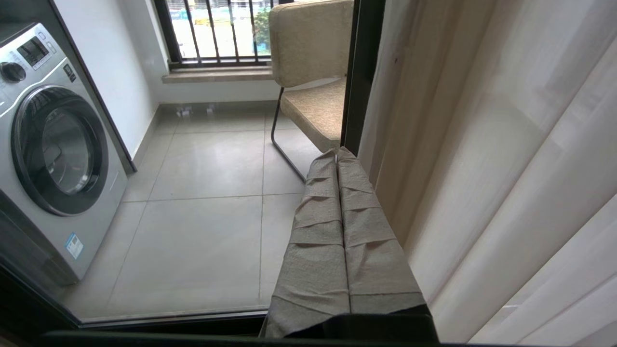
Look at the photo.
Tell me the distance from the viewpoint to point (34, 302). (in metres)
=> It's about 0.872 metres away.
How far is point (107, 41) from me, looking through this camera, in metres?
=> That's 1.524 metres.
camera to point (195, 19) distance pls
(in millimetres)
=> Looks like 1883 millimetres.
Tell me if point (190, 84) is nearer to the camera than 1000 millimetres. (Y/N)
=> N
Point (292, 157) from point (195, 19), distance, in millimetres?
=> Roughly 1037 millimetres in a straight line.
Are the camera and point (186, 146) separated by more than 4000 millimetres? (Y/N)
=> N
